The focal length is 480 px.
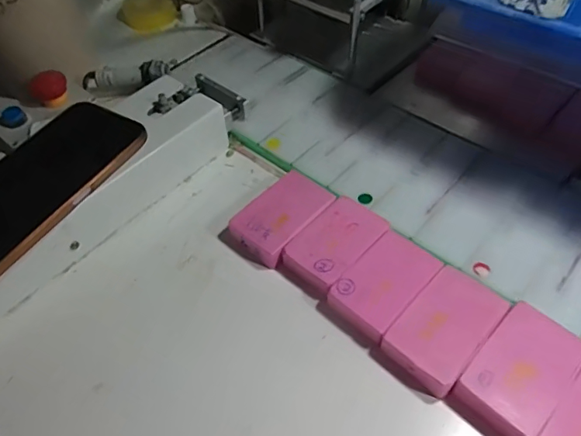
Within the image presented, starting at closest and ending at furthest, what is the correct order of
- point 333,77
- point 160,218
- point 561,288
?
point 561,288
point 160,218
point 333,77

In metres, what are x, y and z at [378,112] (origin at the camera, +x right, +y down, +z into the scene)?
(0.079, -0.095, 0.429)

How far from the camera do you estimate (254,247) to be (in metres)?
0.33

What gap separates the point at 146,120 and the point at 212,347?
0.605ft

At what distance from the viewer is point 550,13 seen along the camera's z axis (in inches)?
10.37

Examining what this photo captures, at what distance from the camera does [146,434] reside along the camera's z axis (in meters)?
0.27

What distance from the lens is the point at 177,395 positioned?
0.931ft

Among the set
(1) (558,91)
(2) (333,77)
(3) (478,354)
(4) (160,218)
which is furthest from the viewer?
(2) (333,77)

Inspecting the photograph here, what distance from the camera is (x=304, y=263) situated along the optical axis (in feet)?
1.03

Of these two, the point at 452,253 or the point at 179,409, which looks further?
the point at 452,253

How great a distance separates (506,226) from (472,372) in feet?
0.40

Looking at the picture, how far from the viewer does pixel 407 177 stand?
1.229ft

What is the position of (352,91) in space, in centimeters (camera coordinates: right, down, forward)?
(5.8, -12.0, 45.4)

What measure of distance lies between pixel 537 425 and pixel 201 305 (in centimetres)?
20.5

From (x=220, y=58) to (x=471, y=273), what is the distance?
1.057 feet

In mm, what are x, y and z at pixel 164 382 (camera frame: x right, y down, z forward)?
(-77, 100, 289)

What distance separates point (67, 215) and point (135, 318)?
0.268 ft

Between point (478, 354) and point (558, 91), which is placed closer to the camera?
point (478, 354)

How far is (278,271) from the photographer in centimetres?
33.4

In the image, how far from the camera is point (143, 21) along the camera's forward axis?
22.53 inches

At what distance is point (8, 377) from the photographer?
0.29 meters

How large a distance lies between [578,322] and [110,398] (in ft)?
0.94
